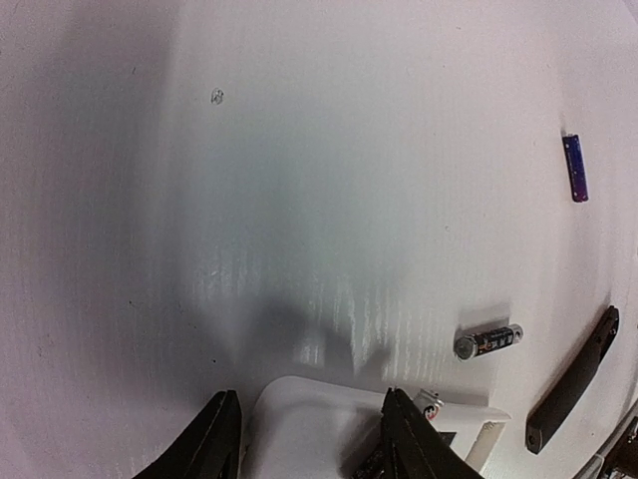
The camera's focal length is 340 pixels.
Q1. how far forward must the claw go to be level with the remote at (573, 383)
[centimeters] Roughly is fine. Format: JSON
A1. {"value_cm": 5}

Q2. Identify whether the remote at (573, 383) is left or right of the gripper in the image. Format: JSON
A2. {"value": "right"}

